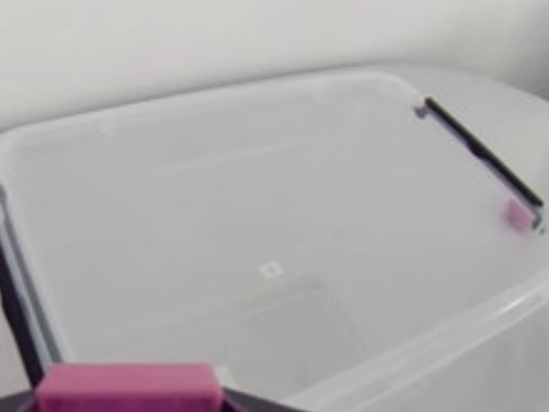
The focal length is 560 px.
The container near column 227, row 100 lies at roughly 32.3 centimetres from the camera.
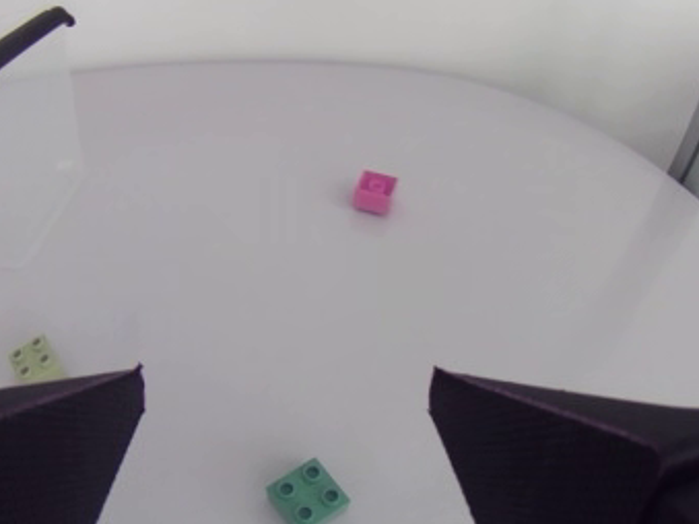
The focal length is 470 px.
Pixel column 561, row 465 lies at roughly 5.9 centimetres from the camera.
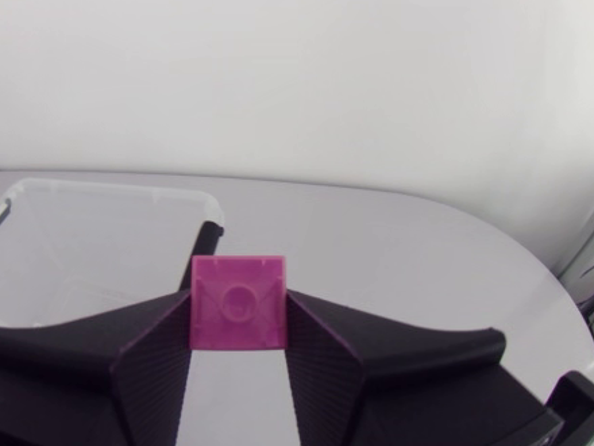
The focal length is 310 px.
Pixel column 452, row 210 lies at roughly 59.7 centimetres from the camera.
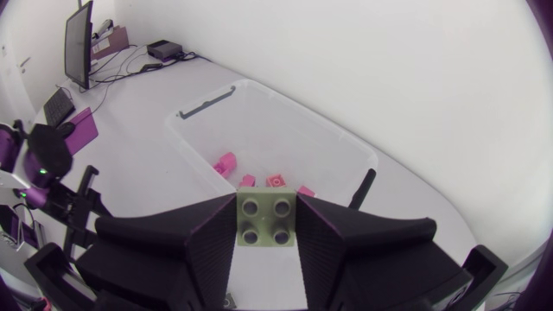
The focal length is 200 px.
The olive brick near column 266, row 219 lies at roughly 9.6 centimetres from the camera.
